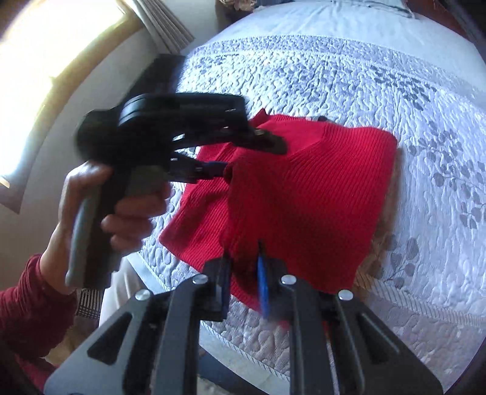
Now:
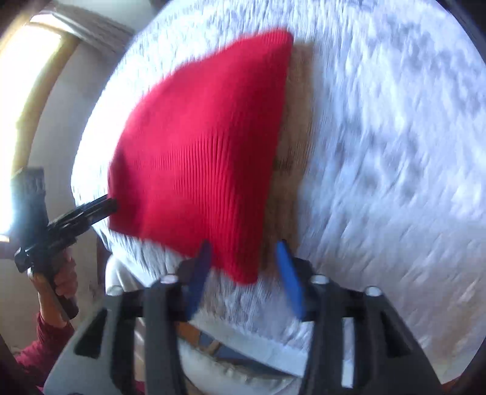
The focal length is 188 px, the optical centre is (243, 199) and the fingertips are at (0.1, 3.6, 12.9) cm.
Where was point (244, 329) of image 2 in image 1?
[251, 357]
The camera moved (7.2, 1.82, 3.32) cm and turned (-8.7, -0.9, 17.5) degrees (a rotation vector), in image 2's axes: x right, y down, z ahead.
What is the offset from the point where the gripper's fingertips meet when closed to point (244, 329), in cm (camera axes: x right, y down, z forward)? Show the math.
In image 1: (251, 357)
Lens distortion: too large to triangulate
Depth ≈ 17.8 cm
Right of the camera ≈ 0.1 cm
Down from the camera ≈ 14.8 cm
Offset = (right, down, depth) − fingertips = (0.1, 14.8, 17.8) − (0.1, 3.6, 12.9) = (0.0, 11.2, 4.9) cm
Between the fingers? no
